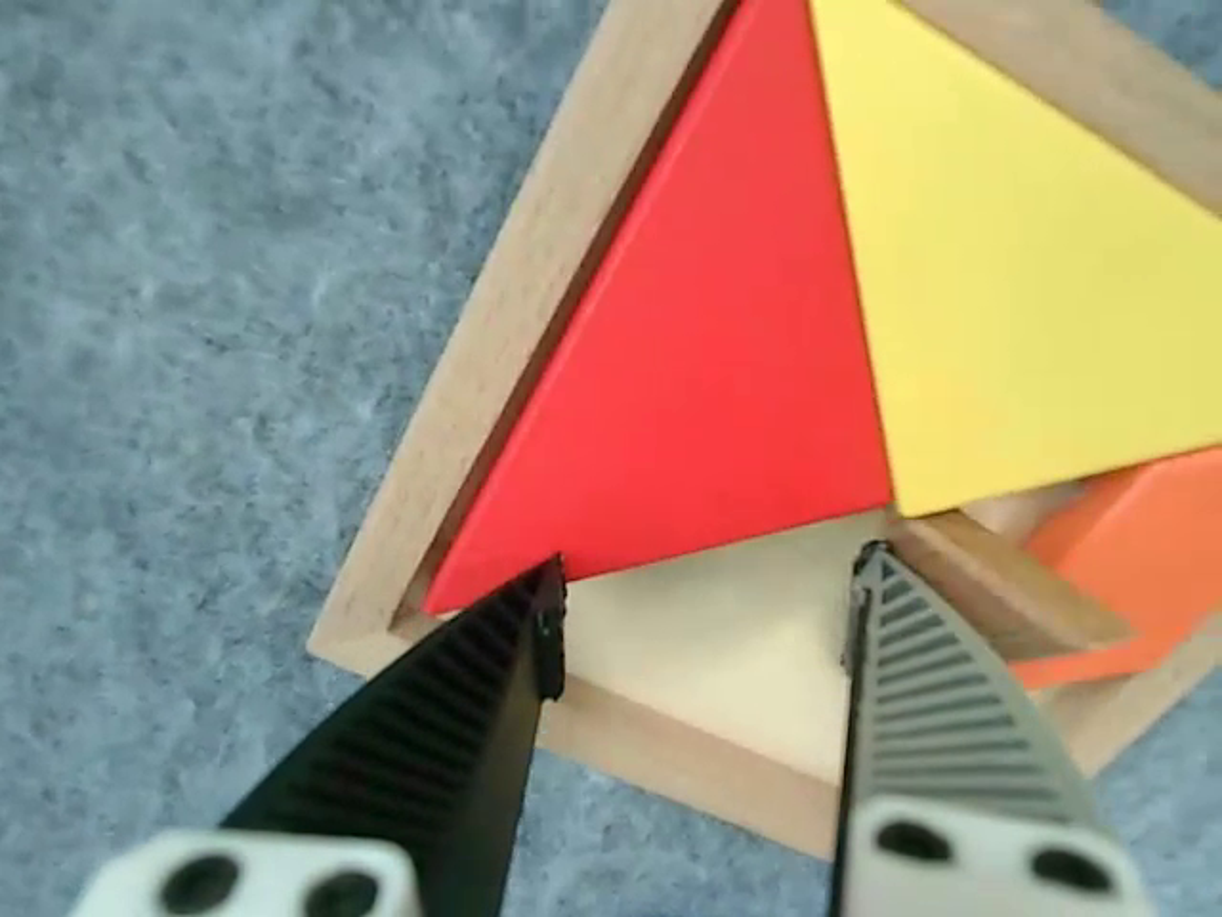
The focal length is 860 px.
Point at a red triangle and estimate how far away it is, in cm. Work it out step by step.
Pixel: (697, 415)
Edge pixels: (589, 290), (880, 445)
Span in the image = √((880 - 589)² + (445 - 290)²) = 330 px
Physical span ≈ 4.1 cm
Depth = focal length · physical span / span in the image = 860 · 4.1 / 330 = 10.7 cm
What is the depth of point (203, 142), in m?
0.101
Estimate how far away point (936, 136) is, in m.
0.091
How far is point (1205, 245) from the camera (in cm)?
9.6
